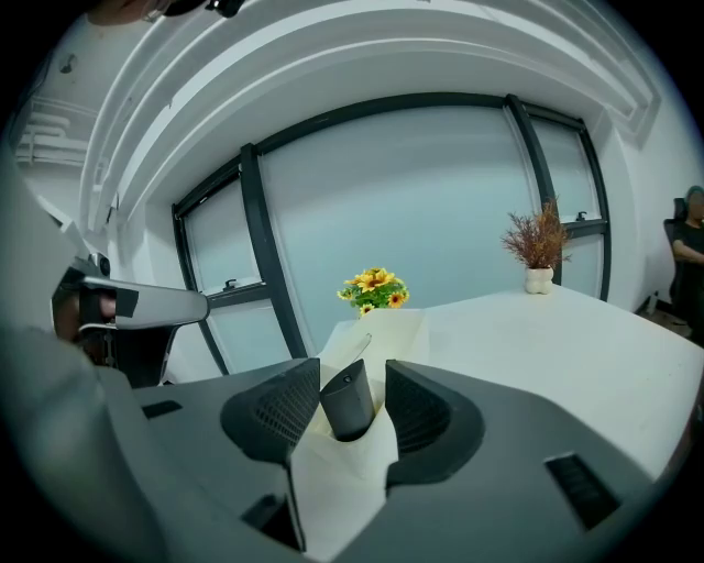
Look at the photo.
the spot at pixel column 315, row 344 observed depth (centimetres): 101.8
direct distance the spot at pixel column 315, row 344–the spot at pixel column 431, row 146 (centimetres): 133.8
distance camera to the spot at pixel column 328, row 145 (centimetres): 76.7
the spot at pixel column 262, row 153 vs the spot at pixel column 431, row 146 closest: spot at pixel column 431, row 146
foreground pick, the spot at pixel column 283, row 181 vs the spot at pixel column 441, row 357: spot at pixel column 441, row 357
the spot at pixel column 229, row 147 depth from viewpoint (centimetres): 69.6
